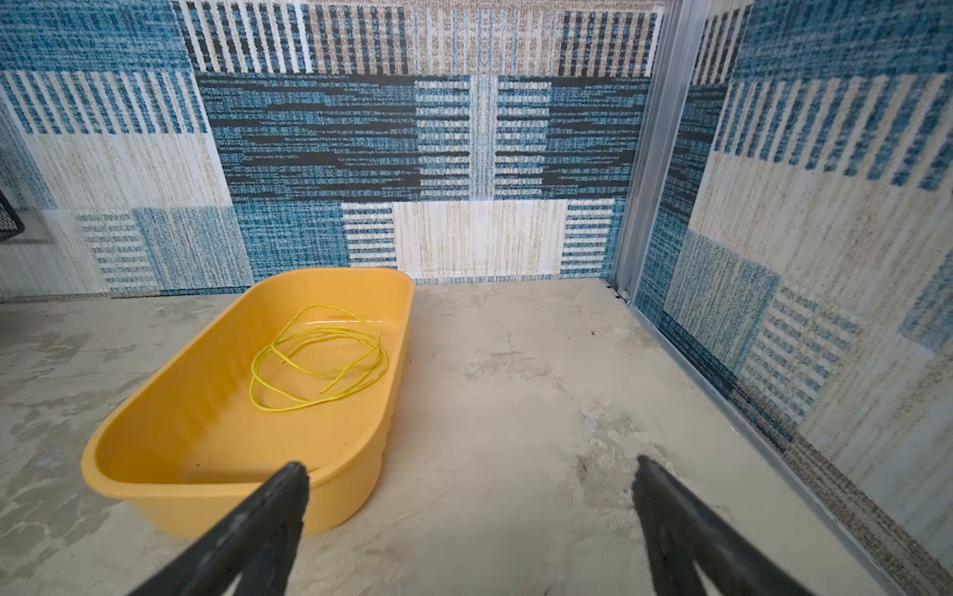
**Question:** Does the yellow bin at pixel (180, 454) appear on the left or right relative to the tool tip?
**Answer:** Left.

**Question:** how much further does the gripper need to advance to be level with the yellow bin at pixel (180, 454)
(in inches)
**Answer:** 4.1 inches.

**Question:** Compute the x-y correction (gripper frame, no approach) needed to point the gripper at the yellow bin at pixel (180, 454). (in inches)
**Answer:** Left by 8.0 inches, down by 4.5 inches.

